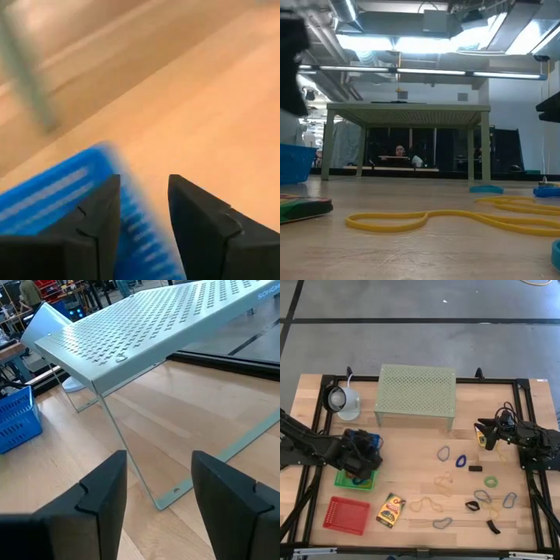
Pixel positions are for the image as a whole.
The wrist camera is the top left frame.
<question>Verify: TCP axis passes within 0.04 m of the blue basket at (56, 203). Reply YES or NO.</question>
<answer>NO.</answer>
<question>fingertips to the blue basket at (56, 203), forward component along the gripper's pointing direction only in meters?</question>
<answer>0.069 m along the approach axis.</answer>
